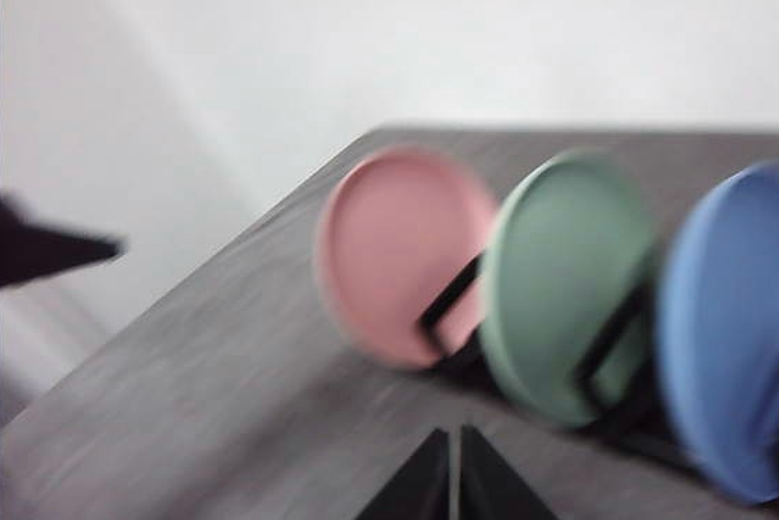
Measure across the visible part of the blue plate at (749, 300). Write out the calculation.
Actual size: about 19.0 cm
Edges: (743, 501), (755, 166)
Apparent size = sqrt((755 - 743)^2 + (501 - 166)^2) = 335 px
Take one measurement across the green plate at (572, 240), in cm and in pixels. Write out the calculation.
Actual size: about 18.9 cm
Edges: (515, 402), (604, 159)
Apparent size = sqrt((604 - 515)^2 + (402 - 159)^2) = 259 px
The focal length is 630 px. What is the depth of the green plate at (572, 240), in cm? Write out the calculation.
Distance = focal length * actual size / apparent size = 630 * 18.9 / 259 = 46.0 cm
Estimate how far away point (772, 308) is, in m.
0.421
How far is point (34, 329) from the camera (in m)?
1.420
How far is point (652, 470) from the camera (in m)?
0.451
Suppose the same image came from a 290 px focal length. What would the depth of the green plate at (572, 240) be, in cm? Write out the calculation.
Distance = focal length * actual size / apparent size = 290 * 18.9 / 259 = 21.2 cm
